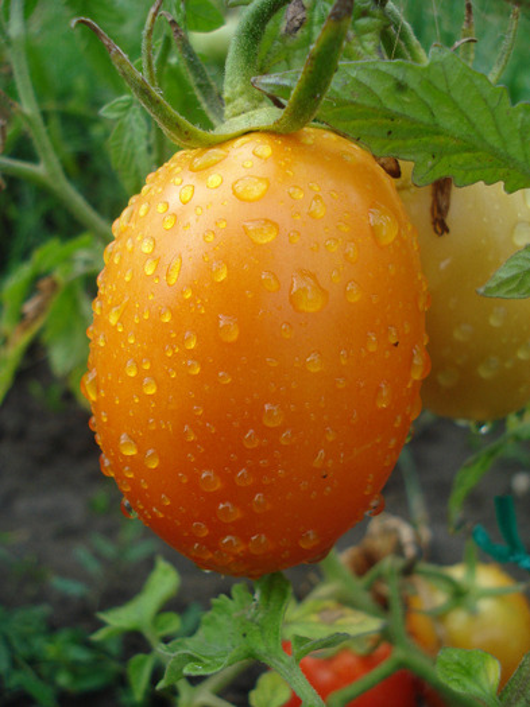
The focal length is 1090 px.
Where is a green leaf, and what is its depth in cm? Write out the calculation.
Position in the image: (233, 630)
Edges: (159, 686), (290, 589)
Span in the image = sqrt((290 - 159)^2 + (686 - 589)^2) = 163 px
Real span: about 2.8 cm
Depth = focal length * real span / span in the image = 1090 * 2.8 / 163 = 18.7 cm
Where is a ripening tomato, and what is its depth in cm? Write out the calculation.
Position in the image: (256, 348)
Edges: (228, 570), (289, 138)
Span in the image = sqrt((289 - 228)^2 + (570 - 138)^2) = 436 px
Real span: about 6.8 cm
Depth = focal length * real span / span in the image = 1090 * 6.8 / 436 = 17.0 cm
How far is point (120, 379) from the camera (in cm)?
17.3
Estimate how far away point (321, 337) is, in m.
0.165
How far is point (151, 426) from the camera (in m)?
0.170
